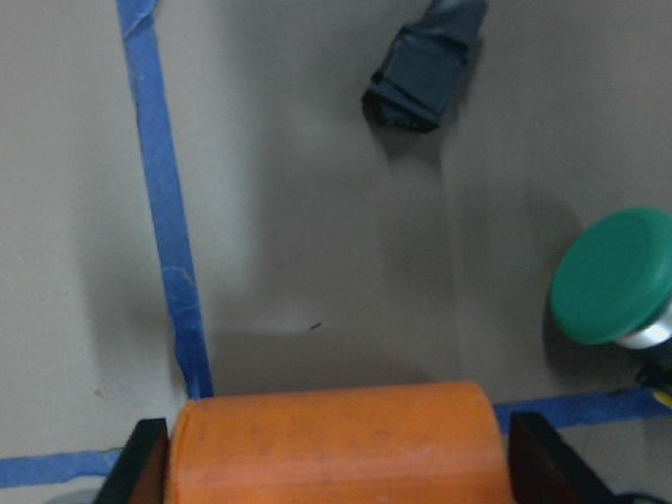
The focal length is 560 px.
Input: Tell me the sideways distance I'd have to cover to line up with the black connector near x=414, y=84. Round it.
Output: Right 2 centimetres
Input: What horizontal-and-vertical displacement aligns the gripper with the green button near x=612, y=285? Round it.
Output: Right 7 centimetres; up 5 centimetres
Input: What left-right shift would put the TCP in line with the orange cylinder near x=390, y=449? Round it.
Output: Right 1 centimetre
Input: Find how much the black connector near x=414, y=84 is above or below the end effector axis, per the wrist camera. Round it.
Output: Up 10 centimetres
